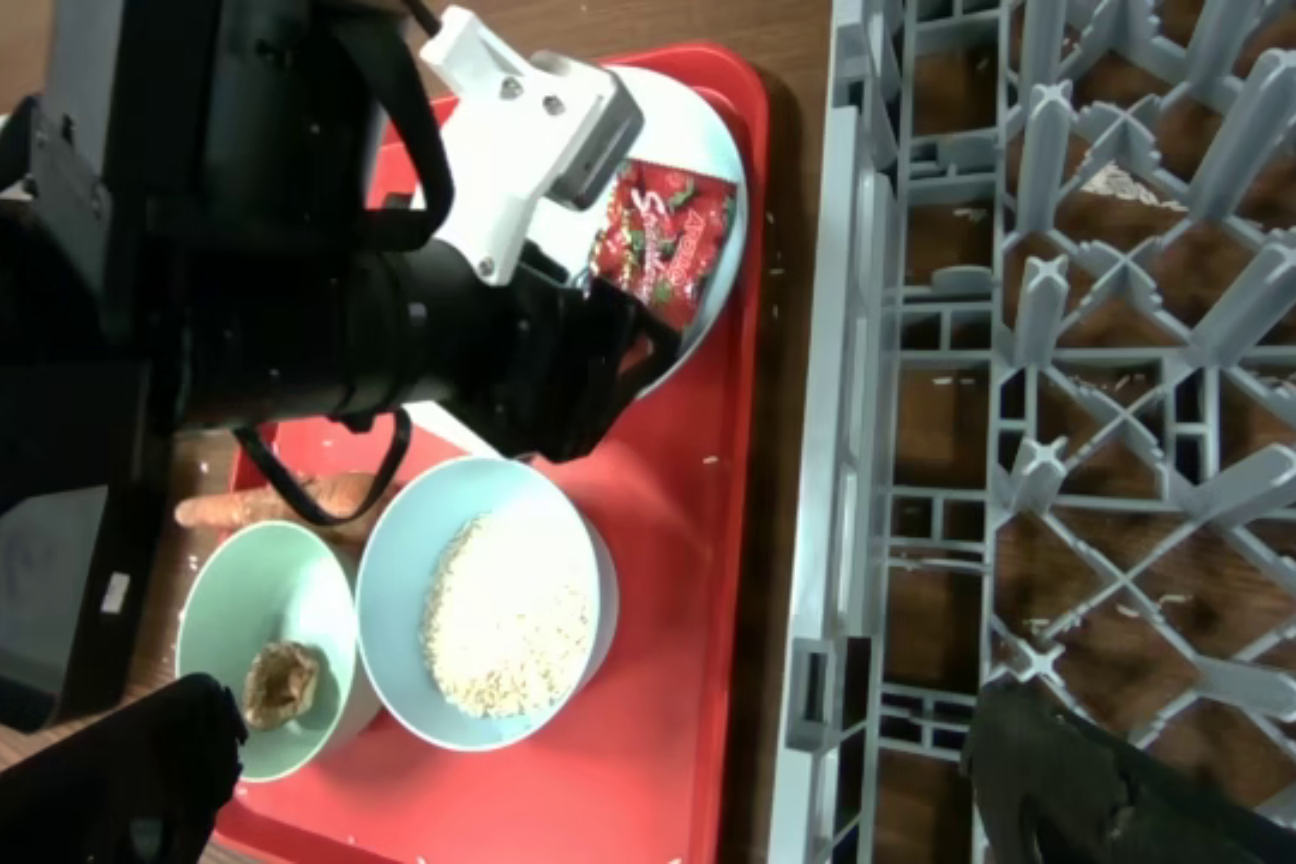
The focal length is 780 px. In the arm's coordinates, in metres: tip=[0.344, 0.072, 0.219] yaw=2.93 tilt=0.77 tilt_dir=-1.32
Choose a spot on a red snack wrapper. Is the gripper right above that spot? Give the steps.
Red snack wrapper: at (663, 236)
Going straight down, the gripper lands at: (796, 667)
Gap right in the picture ≈ -0.063 m
Gap up in the picture ≈ 0.181 m
Picture right, in the arm's axes = (cos(yaw), sin(yaw)) = (cos(2.93), sin(2.93)) = (-0.978, 0.210)
Picture up, in the arm's axes = (-sin(yaw), cos(yaw)) = (-0.210, -0.978)
Move = gap right * picture right + gap up * picture up = -0.063 * (-0.978, 0.210) + 0.181 * (-0.210, -0.978) = (0.024, -0.190) m
Goal = tip + move = (0.344, 0.072) + (0.024, -0.190) = (0.368, -0.118) m
Length of the move = sqrt(0.024^2 + (-0.190)^2) = 0.192 m
Lined up (within 0.02 m)? 0.192 >= 0.02, so no
